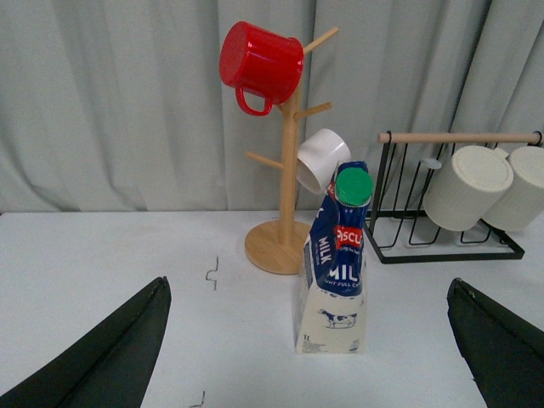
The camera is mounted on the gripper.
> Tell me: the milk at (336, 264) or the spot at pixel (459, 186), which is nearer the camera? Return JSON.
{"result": "milk at (336, 264)"}
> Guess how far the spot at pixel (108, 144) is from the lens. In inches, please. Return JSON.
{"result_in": 20.6}
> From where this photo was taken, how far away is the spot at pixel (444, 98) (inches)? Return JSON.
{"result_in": 19.9}
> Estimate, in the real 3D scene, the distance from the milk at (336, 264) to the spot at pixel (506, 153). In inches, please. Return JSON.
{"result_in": 13.0}
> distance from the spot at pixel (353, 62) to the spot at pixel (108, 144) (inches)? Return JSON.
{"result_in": 15.0}
